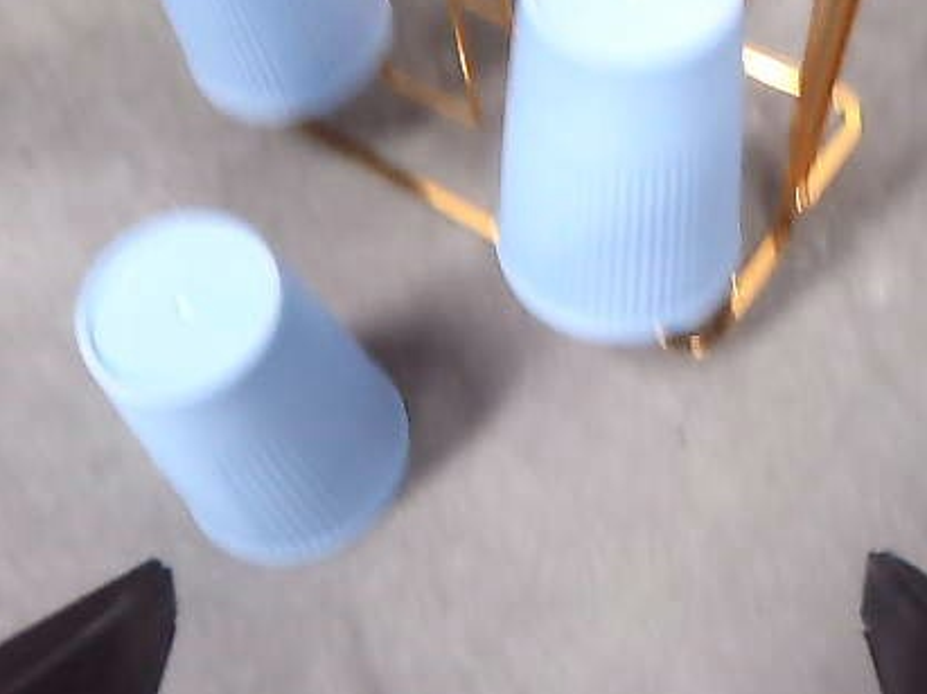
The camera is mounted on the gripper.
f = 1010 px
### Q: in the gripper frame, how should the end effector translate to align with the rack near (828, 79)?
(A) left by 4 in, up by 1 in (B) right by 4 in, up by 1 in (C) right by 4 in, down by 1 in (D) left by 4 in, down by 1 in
(B)

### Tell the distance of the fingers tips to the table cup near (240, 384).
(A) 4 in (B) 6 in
(B)

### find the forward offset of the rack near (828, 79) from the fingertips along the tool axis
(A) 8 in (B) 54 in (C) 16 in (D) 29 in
(A)

